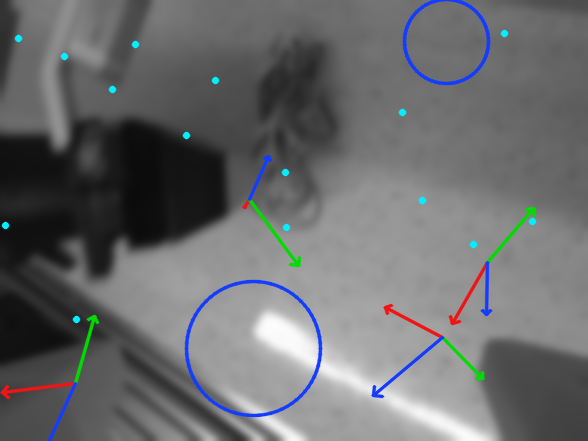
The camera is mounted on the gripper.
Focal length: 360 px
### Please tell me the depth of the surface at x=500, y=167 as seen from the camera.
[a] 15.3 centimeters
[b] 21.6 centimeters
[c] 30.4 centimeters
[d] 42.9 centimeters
b

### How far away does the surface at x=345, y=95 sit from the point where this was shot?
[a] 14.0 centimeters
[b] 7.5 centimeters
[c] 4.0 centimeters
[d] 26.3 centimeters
d

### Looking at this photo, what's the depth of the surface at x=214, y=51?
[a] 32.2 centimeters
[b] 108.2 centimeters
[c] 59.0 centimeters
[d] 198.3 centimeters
a

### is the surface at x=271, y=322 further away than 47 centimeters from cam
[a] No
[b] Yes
a

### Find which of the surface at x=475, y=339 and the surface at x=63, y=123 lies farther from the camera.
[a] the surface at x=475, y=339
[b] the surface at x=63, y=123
a

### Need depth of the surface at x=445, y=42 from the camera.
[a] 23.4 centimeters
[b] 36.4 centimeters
a

